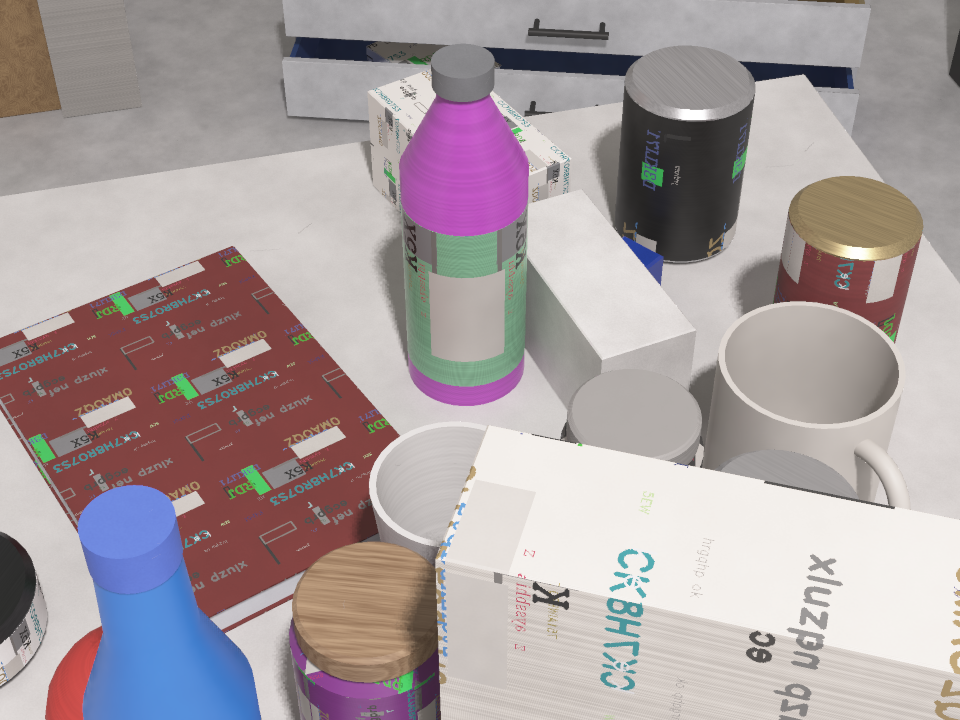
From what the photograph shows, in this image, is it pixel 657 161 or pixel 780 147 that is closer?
pixel 657 161

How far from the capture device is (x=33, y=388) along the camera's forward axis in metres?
0.829

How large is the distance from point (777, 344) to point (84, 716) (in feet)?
1.307

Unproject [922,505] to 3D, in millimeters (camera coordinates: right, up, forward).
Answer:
(226, -74, 790)

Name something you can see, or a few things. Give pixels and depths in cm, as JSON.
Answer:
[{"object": "jar", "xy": [367, 635], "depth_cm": 58.8}, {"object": "bottle", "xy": [464, 237], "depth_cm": 76.2}]

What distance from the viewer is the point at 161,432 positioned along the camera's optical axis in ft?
2.642

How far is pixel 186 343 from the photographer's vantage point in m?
0.855

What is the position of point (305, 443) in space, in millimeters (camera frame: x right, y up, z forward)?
(-90, -43, 799)

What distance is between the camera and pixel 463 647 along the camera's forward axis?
509 millimetres

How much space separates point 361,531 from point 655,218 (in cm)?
27.6

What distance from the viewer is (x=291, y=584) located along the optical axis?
74.4cm

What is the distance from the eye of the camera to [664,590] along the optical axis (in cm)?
47.1

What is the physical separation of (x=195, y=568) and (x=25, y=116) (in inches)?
69.31

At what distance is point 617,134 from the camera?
1027 millimetres

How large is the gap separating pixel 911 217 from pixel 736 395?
0.137m

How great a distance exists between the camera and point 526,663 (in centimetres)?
50.5

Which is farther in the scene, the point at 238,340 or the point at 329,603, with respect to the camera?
the point at 238,340

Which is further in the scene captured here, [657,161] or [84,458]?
[657,161]
